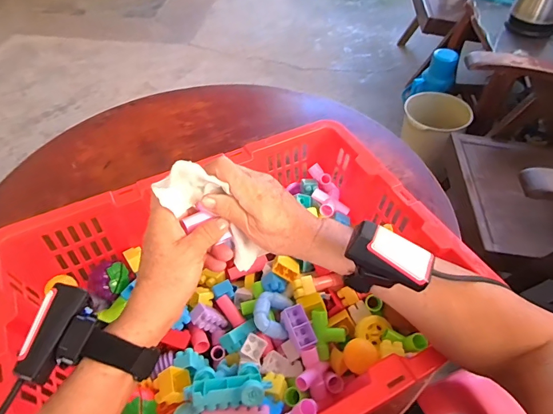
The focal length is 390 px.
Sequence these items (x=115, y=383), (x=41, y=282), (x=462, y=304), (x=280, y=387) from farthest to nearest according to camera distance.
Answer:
1. (x=41, y=282)
2. (x=280, y=387)
3. (x=462, y=304)
4. (x=115, y=383)

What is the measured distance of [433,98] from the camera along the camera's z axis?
1.333 metres

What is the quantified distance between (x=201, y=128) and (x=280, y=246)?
1.770 ft

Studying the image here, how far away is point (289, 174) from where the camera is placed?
0.597 m

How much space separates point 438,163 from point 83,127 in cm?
95.9

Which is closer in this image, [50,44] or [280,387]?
[280,387]

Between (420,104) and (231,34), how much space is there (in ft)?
3.896

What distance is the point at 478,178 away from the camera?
104.4cm

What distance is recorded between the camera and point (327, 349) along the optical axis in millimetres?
461

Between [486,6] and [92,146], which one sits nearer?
[92,146]

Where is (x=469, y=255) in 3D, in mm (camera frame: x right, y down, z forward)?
(210, 53, 430)

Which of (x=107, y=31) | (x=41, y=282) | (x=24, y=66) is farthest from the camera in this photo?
(x=107, y=31)

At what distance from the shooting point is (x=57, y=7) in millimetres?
2215

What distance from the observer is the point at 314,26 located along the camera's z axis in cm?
218.9

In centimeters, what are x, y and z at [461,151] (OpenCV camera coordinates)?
(51.4, -15.5, 109.6)

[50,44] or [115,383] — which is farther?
[50,44]

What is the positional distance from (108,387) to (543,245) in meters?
0.980

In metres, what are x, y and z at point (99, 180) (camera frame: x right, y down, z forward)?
(-0.330, -0.049, 0.732)

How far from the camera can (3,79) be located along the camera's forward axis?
5.927 feet

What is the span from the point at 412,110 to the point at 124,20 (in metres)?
1.652

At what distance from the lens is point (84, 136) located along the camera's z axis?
815 mm

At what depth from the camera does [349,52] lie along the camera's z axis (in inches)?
78.59

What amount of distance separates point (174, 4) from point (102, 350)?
2.329 metres
